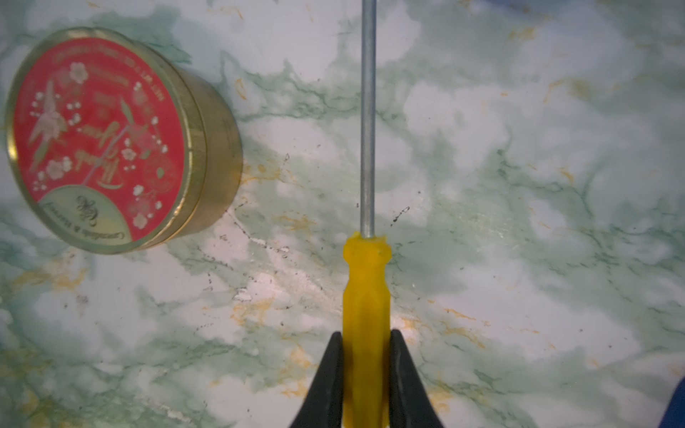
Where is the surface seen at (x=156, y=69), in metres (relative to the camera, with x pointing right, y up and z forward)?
(-0.089, 0.058, 0.107)

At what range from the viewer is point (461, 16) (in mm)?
130

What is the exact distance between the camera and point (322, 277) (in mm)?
151

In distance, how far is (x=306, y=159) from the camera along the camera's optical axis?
14.4cm

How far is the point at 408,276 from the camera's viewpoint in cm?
14.7

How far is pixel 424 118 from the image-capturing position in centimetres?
13.6

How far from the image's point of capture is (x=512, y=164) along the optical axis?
0.135 metres

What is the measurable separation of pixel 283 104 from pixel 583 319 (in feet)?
0.696

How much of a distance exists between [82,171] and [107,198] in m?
0.017

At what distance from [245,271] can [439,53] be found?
16.9 cm

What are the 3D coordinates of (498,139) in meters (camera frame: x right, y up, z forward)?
(0.080, 0.036, 0.134)

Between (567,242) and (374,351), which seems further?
(567,242)

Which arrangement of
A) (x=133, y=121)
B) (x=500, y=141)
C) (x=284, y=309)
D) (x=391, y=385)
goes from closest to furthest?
1. (x=391, y=385)
2. (x=133, y=121)
3. (x=500, y=141)
4. (x=284, y=309)

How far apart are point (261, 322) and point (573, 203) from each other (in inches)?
7.85

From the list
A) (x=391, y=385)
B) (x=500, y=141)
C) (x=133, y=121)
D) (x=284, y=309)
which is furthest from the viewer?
(x=284, y=309)

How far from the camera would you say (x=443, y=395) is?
152mm

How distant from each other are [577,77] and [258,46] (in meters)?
0.177

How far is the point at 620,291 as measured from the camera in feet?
0.447

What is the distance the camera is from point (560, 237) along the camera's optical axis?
0.136 m

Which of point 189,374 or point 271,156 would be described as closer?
point 271,156

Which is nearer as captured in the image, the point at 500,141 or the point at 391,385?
the point at 391,385

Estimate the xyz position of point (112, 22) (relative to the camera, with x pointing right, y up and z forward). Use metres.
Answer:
(-0.150, 0.107, 0.148)

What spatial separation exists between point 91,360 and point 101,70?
0.191 metres
